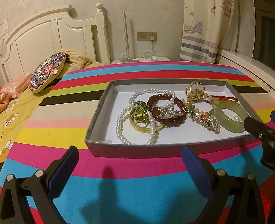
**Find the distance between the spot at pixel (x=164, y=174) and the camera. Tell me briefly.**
In this image, the depth of the spot at pixel (x=164, y=174) is roughly 13.3 cm.

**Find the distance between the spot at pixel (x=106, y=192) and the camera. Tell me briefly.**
In this image, the depth of the spot at pixel (x=106, y=192) is roughly 11.7 cm.

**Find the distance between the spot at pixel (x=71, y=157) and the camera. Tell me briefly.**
In this image, the depth of the spot at pixel (x=71, y=157) is roughly 8.9 cm.

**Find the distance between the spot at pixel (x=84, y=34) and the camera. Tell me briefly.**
In this image, the depth of the spot at pixel (x=84, y=34) is roughly 85.7 cm.

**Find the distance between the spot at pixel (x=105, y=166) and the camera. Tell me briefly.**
In this image, the depth of the spot at pixel (x=105, y=166) is roughly 14.4 cm.

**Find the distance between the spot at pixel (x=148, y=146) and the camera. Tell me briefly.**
In this image, the depth of the spot at pixel (x=148, y=146) is roughly 13.2 cm.

